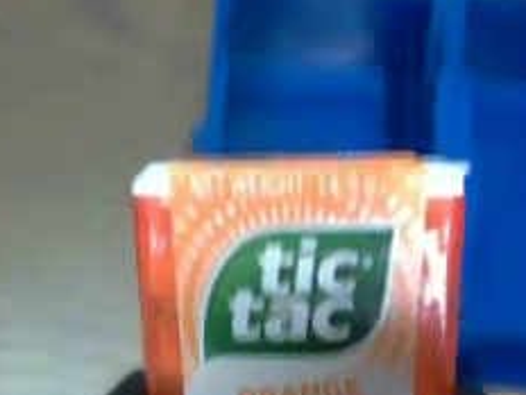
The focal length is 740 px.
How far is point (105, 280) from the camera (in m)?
0.34
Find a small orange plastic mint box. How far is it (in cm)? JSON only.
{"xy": [298, 250], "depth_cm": 7.8}
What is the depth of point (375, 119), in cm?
37.9
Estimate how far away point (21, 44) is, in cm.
37.5
